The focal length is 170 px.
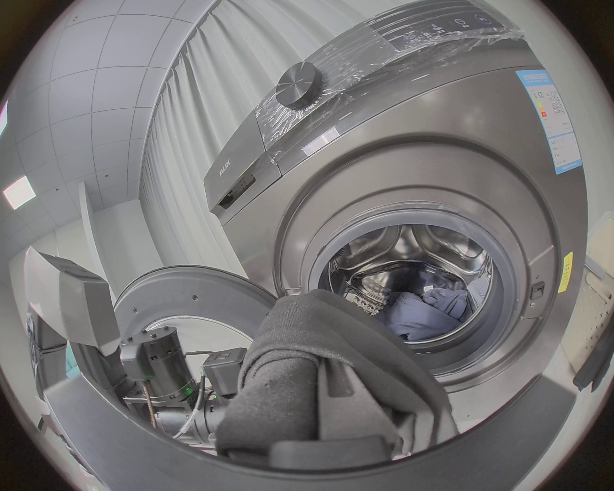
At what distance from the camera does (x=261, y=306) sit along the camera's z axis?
27.1 cm

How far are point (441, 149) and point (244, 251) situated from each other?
0.351 meters

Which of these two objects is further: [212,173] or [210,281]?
[212,173]

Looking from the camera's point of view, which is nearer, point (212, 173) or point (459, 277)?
point (212, 173)

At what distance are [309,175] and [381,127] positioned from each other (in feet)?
0.322

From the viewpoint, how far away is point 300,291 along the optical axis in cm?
30.5

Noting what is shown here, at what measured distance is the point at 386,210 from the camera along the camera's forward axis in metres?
0.170

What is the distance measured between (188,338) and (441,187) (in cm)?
42.3

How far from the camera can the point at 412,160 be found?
139 millimetres

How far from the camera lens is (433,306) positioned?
389 mm

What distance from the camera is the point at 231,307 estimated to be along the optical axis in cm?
25.6

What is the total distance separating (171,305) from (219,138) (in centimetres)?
114.3

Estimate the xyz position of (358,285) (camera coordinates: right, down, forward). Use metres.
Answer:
(0.189, 0.149, 0.589)

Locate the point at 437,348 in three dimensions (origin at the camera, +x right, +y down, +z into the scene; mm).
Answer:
(261, 209, 247)

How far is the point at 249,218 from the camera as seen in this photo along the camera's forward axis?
0.918ft

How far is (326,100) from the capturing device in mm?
139

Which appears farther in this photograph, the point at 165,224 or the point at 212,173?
the point at 165,224
